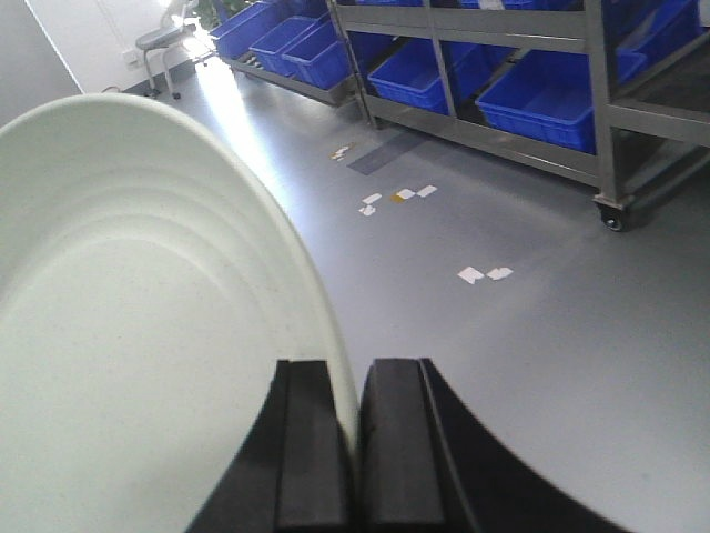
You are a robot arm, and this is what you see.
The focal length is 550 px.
far object the green plate at (132, 311) vs pixel (436, 361): pixel (436, 361)
deeper of pixel (443, 300) and pixel (389, 466): pixel (443, 300)
pixel (585, 411) depth (feet): 3.7
distance from pixel (585, 411) to the green plate at (132, 311) (feet): 3.8
